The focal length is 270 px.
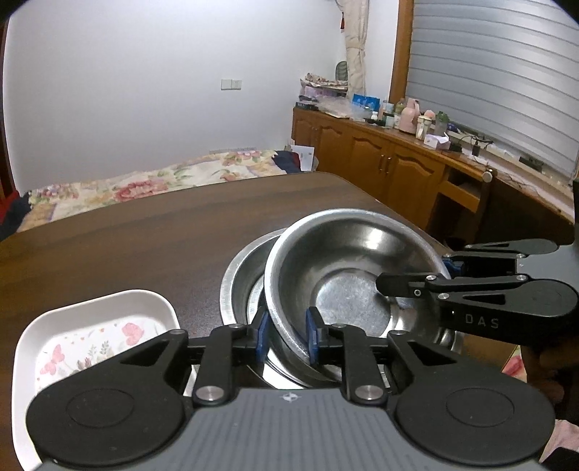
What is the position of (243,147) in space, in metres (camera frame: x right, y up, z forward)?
(-0.428, 0.923, 2.213)

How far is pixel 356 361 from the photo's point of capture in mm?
78

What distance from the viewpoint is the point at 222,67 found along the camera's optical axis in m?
1.714

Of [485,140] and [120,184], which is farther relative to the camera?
[485,140]

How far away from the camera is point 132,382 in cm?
5.8

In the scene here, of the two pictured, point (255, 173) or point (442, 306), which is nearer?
point (442, 306)

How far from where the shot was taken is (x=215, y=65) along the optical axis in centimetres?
167.3

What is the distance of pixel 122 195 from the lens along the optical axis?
3.305 feet

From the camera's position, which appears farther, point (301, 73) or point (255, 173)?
point (301, 73)

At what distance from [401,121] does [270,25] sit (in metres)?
1.362

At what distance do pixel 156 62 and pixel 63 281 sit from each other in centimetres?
203.0

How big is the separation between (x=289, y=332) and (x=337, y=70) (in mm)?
2660

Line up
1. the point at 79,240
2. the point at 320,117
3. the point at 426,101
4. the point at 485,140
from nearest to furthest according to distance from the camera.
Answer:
the point at 79,240
the point at 485,140
the point at 426,101
the point at 320,117

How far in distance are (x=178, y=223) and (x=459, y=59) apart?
1.940m

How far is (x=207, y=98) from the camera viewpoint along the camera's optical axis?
1816mm

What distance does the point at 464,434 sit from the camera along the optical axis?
3.9cm

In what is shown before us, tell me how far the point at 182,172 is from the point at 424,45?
6.125 ft

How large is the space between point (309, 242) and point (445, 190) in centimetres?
126.3

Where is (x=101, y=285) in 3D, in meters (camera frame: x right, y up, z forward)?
(-0.200, -0.034, 0.230)

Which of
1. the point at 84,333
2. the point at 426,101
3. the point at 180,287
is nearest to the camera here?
the point at 84,333

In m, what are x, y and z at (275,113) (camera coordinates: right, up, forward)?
(-0.145, 1.229, 2.166)

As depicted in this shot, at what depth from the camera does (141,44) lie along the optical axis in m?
1.284

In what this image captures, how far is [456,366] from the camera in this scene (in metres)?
0.064
